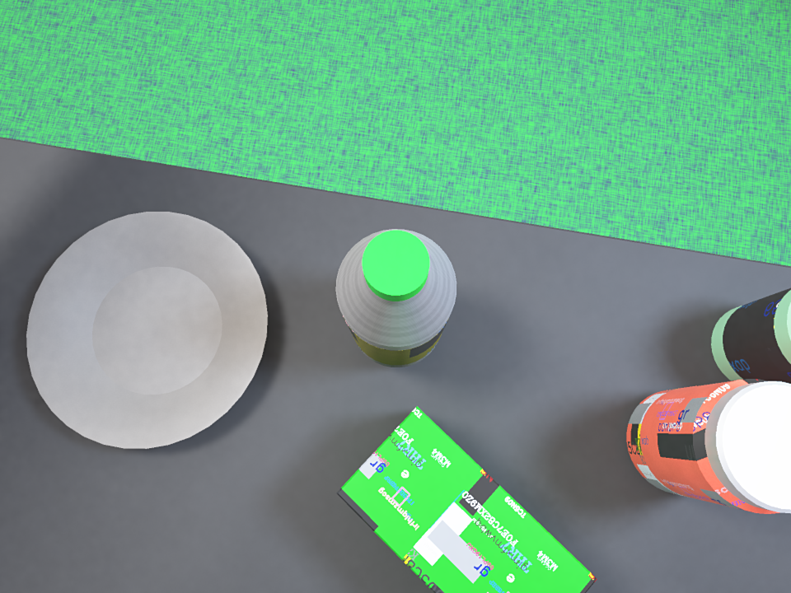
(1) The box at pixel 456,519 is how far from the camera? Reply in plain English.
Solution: That's 32.1 centimeters.
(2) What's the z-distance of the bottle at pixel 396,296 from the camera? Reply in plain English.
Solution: The camera is 26.7 centimeters from the bottle at pixel 396,296.
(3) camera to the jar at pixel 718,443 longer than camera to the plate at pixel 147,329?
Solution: No.
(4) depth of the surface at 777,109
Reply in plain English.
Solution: That's 127.7 centimeters.
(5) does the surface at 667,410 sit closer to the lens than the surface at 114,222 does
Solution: Yes.
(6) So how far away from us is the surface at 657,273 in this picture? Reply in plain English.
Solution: Roughly 42.5 centimeters from the viewpoint.
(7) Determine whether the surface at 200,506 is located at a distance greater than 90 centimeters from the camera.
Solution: No.
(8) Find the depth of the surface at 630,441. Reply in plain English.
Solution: 38.8 centimeters, roughly.
